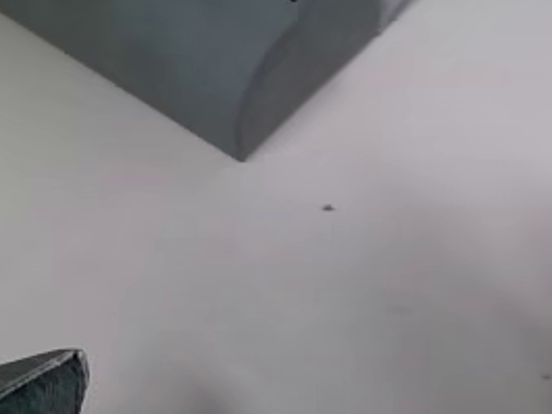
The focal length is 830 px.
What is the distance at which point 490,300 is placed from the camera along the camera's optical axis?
0.526 feet

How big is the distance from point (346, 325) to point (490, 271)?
1.29 inches

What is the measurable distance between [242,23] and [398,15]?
59 mm

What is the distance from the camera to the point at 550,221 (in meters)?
0.174

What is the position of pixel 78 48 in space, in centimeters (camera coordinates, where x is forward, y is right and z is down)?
(18.9, -4.3, -3.5)

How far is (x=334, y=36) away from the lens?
0.617ft

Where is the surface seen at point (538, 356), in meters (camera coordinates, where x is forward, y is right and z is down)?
(0.153, 0.050, 0.028)

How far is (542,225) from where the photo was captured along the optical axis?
173mm

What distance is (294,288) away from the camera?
159 mm

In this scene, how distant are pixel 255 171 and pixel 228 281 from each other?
0.096 ft

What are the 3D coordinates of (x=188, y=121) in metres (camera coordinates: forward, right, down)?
(0.183, -0.019, -0.018)

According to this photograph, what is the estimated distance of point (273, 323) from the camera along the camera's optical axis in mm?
154

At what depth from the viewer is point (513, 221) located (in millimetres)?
173

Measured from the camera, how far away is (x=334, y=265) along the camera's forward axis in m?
0.164

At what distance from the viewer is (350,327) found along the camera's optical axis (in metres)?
0.154
